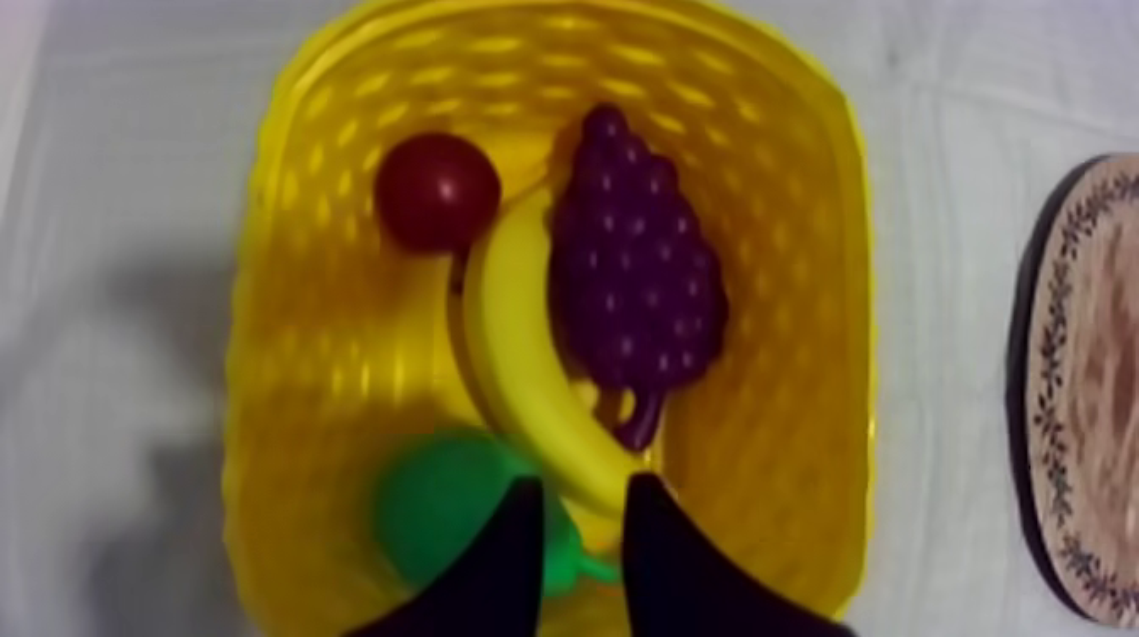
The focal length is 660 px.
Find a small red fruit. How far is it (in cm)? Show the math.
Pixel: (436, 192)
Edges: (374, 190), (501, 198)
Size in pixels = √((501 − 374)² + (198 − 190)²) = 127 px
True size ≈ 5.3 cm
Depth = focal length × true size ÷ size in pixels = 660 × 5.3 ÷ 127 = 27.5 cm
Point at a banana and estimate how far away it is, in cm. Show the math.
Pixel: (516, 356)
Edges: (491, 231), (585, 509)
Size in pixels = √((585 − 491)² + (509 − 231)²) = 293 px
True size ≈ 11.9 cm
Depth = focal length × true size ÷ size in pixels = 660 × 11.9 ÷ 293 = 26.8 cm
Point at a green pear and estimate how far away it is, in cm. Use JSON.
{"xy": [436, 510], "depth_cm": 23.1}
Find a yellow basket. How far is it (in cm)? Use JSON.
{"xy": [799, 339], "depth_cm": 23.0}
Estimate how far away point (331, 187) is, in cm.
23.5
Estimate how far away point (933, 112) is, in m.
0.31
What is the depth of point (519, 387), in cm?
25.3
